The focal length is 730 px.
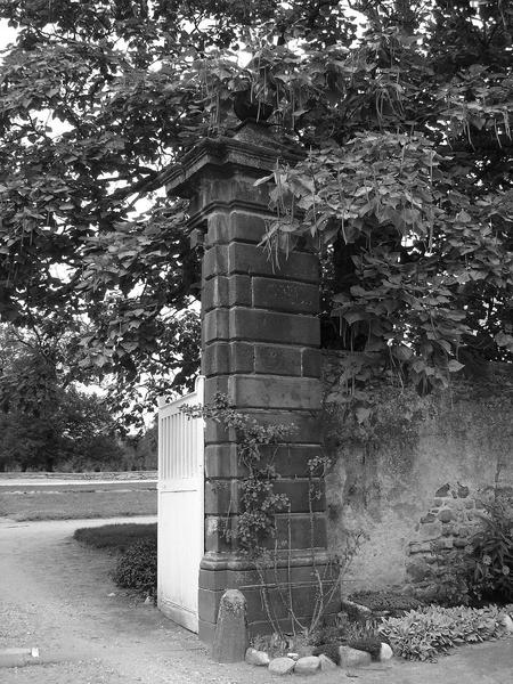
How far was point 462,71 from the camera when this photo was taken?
8531 millimetres

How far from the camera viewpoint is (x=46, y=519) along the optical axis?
20266 millimetres

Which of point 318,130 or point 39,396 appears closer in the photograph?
point 318,130

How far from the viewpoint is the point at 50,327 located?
1145cm

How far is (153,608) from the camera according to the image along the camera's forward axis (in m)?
8.10

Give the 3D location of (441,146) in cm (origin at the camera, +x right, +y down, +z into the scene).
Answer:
(221, -233, 873)

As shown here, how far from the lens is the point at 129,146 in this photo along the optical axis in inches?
371

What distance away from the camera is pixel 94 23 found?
10.9m

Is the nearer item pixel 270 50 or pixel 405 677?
pixel 405 677

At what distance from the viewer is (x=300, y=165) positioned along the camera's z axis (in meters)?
6.51

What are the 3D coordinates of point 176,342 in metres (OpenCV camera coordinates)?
(-1.43, 0.01, 13.02)

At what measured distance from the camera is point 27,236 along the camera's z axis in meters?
8.41

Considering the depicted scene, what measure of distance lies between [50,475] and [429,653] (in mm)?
35538

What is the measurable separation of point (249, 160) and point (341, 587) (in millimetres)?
4264

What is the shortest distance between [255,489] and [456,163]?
4.56m

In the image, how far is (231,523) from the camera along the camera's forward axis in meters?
6.60

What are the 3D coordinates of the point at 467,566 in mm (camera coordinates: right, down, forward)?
(2242, 2375, 7766)

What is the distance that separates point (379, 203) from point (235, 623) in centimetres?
372

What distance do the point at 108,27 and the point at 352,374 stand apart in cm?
708

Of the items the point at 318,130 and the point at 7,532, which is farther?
the point at 7,532

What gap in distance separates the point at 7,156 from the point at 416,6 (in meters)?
5.79

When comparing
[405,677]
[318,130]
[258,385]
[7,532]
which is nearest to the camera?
[405,677]

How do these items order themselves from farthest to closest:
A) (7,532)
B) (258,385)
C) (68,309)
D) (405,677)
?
(7,532)
(68,309)
(258,385)
(405,677)
